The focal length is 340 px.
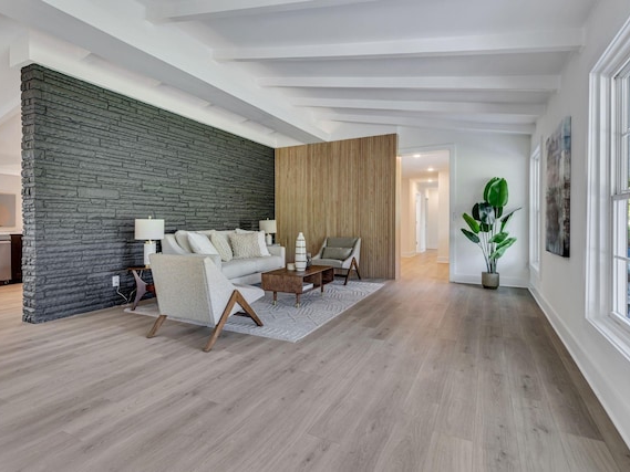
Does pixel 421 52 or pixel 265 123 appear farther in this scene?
pixel 265 123

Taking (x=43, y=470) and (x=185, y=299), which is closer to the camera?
(x=43, y=470)

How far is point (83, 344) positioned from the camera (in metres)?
3.03

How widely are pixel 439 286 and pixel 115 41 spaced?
17.3 ft

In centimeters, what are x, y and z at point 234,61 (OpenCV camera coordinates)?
(-91, -197, 384)

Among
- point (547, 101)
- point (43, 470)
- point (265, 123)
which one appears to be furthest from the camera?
point (265, 123)

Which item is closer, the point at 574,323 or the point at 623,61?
the point at 623,61

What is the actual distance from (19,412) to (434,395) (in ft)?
7.88

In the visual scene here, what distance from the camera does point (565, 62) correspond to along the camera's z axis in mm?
2972

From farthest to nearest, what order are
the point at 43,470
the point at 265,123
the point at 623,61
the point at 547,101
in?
1. the point at 265,123
2. the point at 547,101
3. the point at 623,61
4. the point at 43,470

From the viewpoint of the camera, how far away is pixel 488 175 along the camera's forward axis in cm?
568

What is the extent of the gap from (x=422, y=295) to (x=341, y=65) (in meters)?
3.28

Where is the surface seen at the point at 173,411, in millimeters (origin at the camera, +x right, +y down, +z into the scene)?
(-800, 995, 1933)

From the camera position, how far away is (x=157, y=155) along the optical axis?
4945 mm

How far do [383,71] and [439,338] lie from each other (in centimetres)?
286

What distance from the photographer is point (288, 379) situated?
2307 mm

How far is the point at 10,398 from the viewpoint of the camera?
210 centimetres

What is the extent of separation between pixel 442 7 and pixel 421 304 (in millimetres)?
3252

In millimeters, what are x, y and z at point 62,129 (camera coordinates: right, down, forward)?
(-2815, -1186, 3846)

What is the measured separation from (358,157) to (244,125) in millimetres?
2264

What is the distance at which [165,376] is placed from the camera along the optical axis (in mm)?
2381

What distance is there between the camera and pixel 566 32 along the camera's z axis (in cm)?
254

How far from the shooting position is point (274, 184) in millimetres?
7471
